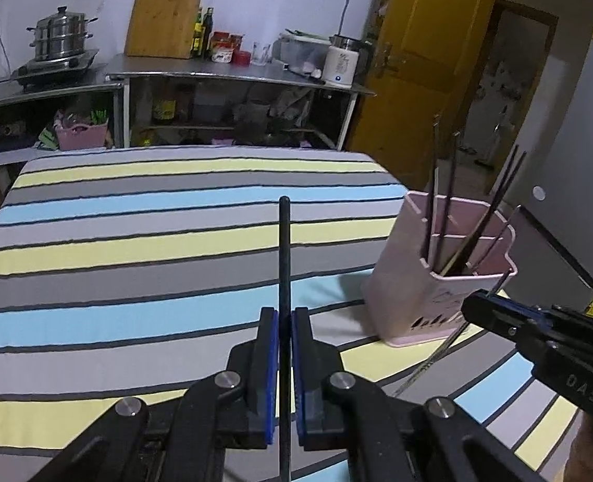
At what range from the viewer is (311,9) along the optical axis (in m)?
1.393

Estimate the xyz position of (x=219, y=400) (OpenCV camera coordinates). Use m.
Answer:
(-0.020, 0.043, 0.077)

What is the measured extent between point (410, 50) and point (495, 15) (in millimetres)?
2239

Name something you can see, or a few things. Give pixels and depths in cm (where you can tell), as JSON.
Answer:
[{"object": "striped table", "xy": [133, 234], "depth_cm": 37.0}, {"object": "black chopstick", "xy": [284, 265]}]

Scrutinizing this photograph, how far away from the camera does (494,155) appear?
10.821ft

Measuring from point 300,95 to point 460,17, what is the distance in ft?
3.620

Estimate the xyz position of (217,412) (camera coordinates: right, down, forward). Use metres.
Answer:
(-0.020, 0.045, 0.073)

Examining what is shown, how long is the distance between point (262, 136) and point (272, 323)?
1.447 meters

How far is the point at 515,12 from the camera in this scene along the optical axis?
2005 millimetres

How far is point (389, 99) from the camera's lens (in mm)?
1553

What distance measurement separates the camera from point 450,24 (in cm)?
135.2

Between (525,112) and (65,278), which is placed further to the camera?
(525,112)

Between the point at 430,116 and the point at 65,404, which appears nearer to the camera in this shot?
the point at 65,404

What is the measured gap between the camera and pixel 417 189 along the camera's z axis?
2193mm

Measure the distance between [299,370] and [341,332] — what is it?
0.816ft

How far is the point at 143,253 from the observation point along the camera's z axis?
352 mm

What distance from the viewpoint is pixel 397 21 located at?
1.254 metres

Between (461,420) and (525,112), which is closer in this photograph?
(461,420)
